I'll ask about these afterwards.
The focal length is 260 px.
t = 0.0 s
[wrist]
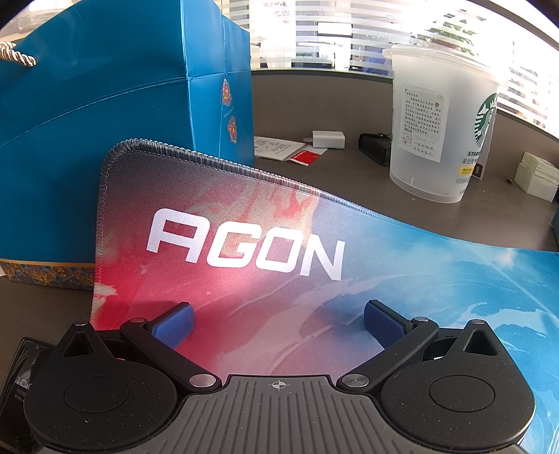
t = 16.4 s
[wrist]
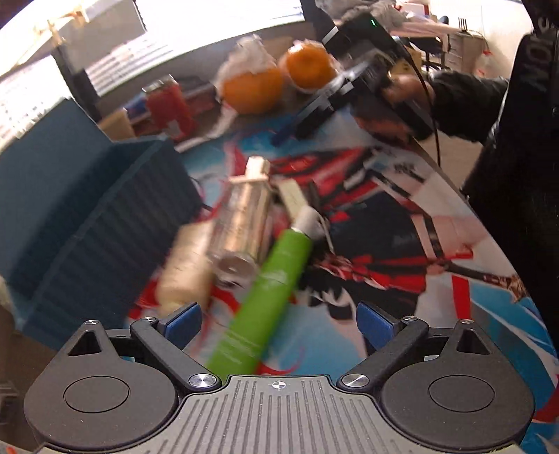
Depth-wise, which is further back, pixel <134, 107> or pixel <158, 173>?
Pixel <134, 107>.
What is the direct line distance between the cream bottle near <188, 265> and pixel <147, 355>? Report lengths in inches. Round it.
5 inches.
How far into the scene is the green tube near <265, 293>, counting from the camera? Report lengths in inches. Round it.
7 inches.
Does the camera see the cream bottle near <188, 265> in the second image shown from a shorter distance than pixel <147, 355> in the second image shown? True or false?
False.
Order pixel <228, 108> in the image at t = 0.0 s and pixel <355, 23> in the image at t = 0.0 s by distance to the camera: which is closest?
Pixel <228, 108> in the image at t = 0.0 s.
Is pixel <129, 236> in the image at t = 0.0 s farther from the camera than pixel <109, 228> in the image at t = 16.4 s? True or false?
False.
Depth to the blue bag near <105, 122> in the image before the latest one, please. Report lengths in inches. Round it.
4 inches.
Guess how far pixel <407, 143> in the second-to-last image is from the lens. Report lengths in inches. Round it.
10 inches.
